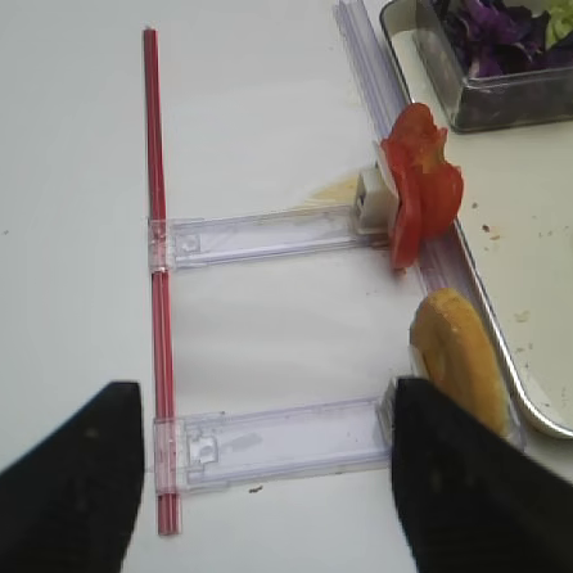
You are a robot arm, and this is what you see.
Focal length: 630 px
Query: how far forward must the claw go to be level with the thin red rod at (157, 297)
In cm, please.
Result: About 25.2 centimetres along the axis.
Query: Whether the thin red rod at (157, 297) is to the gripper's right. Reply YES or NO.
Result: NO
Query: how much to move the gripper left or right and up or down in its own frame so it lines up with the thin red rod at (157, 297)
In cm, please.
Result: Shift 6.4 centimetres left and 8.1 centimetres down.
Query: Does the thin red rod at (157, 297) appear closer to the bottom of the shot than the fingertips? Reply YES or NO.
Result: NO.
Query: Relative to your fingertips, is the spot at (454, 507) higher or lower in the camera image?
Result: In the camera image, the spot at (454, 507) appears lower than the fingertips.
